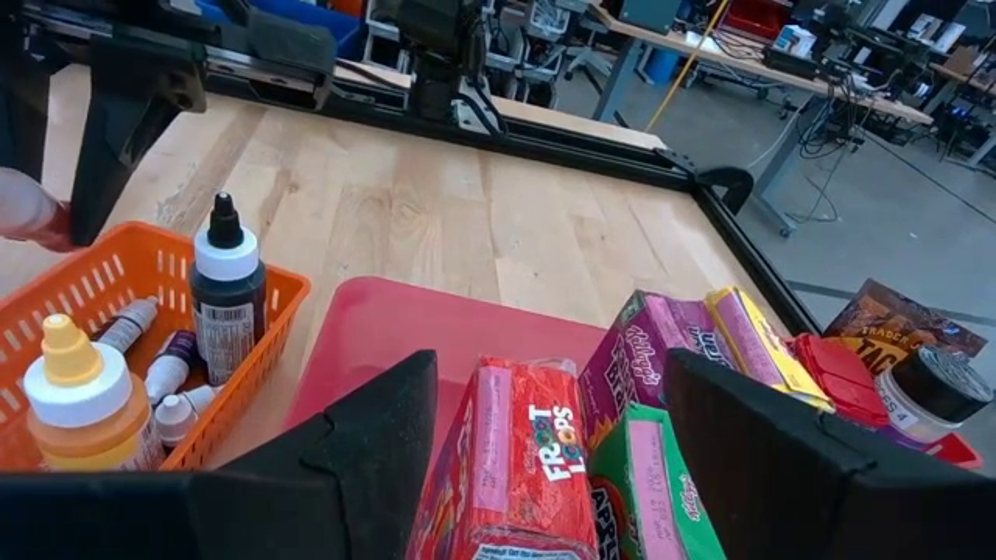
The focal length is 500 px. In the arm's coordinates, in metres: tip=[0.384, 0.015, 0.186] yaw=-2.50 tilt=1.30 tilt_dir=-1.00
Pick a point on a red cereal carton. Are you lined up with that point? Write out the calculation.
Red cereal carton: at (506, 503)
Spot straight below the gripper: (480, 523)
Error right in the picture ≈ 0.008 m
Error up in the picture ≈ 0.007 m
Picture right, in the arm's axes = (cos(yaw), sin(yaw)) = (cos(-2.50), sin(-2.50)) = (-0.801, -0.598)
Picture up, in the arm's axes = (-sin(yaw), cos(yaw)) = (0.598, -0.801)
Move = error right × picture right + error up × picture up = 0.008 × (-0.801, -0.598) + 0.007 × (0.598, -0.801) = (-0.002, -0.010) m
New position = tip + move = (0.384, 0.015) + (-0.002, -0.010) = (0.382, 0.005) m
Distance to move = √((-0.002)² + (-0.010)²) = 0.010 m
Lined up (within 0.02 m)? 0.010 < 0.02, so yes
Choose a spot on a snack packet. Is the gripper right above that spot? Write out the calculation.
Snack packet: at (651, 518)
Spot straight below the gripper: (480, 523)
Error right in the picture ≈ 0.058 m
Error up in the picture ≈ 0.011 m
Picture right, in the arm's axes = (cos(yaw), sin(yaw)) = (cos(-2.50), sin(-2.50)) = (-0.801, -0.598)
Picture up, in the arm's axes = (-sin(yaw), cos(yaw)) = (0.598, -0.801)
Move = error right × picture right + error up × picture up = 0.058 × (-0.801, -0.598) + 0.011 × (0.598, -0.801) = (-0.040, -0.043) m
New position = tip + move = (0.384, 0.015) + (-0.040, -0.043) = (0.344, -0.028) m
Distance to move = √((-0.040)² + (-0.043)²) = 0.059 m
Lined up (within 0.02 m)? 0.059 ≥ 0.02, so no
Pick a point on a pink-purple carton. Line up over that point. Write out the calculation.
Pink-purple carton: at (662, 324)
Spot straight below the gripper: (480, 523)
Error right in the picture ≈ 0.085 m
Error up in the picture ≈ 0.107 m
Picture right, in the arm's axes = (cos(yaw), sin(yaw)) = (cos(-2.50), sin(-2.50)) = (-0.801, -0.598)
Picture up, in the arm's axes = (-sin(yaw), cos(yaw)) = (0.598, -0.801)
Move = error right × picture right + error up × picture up = 0.085 × (-0.801, -0.598) + 0.107 × (0.598, -0.801) = (-0.004, -0.137) m
New position = tip + move = (0.384, 0.015) + (-0.004, -0.137) = (0.380, -0.122) m
Distance to move = √((-0.004)² + (-0.137)²) = 0.137 m
Lined up before the move (within 0.02 m)? 0.137 ≥ 0.02, so no
